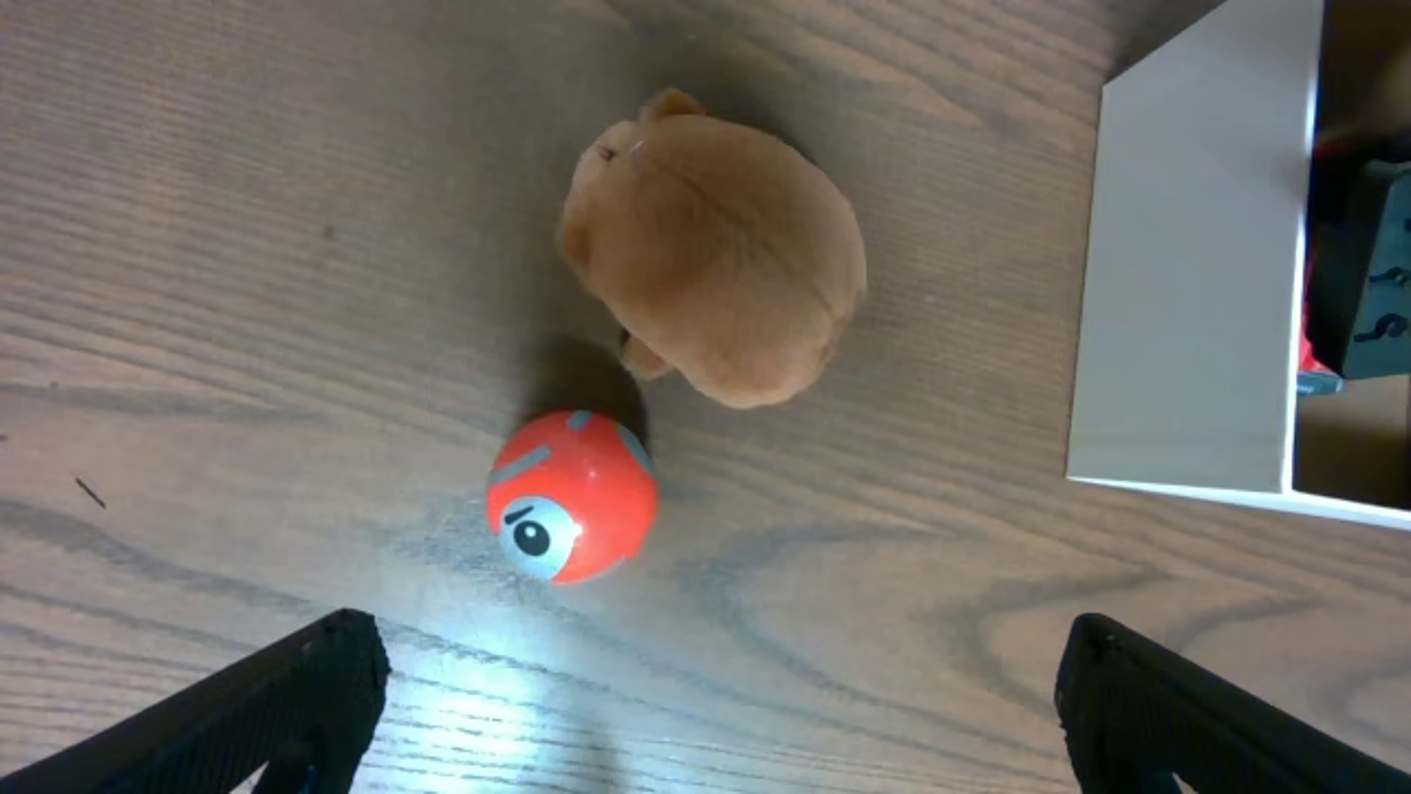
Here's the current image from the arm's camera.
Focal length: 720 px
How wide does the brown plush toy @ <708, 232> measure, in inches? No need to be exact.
Best guess: 4 in.
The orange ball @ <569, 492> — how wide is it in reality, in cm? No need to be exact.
It's about 6 cm across.
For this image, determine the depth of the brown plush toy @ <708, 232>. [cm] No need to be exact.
Close to 22 cm.
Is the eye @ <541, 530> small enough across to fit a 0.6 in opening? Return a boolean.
false
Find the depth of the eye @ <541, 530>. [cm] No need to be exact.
It's 22 cm away.
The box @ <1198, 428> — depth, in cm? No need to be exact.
Approximately 25 cm.
